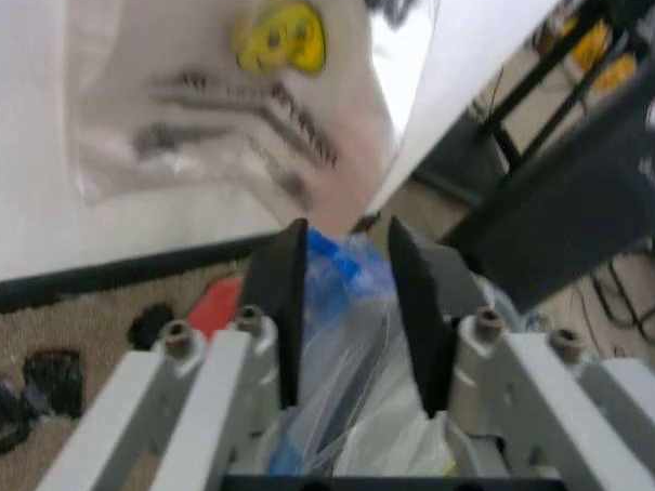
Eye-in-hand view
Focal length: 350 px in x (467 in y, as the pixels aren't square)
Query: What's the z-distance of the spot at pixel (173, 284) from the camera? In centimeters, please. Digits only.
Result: 55.6
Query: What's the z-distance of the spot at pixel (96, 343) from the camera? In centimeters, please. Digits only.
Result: 46.7
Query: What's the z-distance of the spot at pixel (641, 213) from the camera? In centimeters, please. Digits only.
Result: 64.2
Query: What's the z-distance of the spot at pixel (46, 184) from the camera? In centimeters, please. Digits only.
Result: 32.3
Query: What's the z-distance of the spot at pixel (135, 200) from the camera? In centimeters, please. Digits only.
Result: 40.1
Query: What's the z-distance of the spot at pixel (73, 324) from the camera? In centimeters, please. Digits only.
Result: 45.7
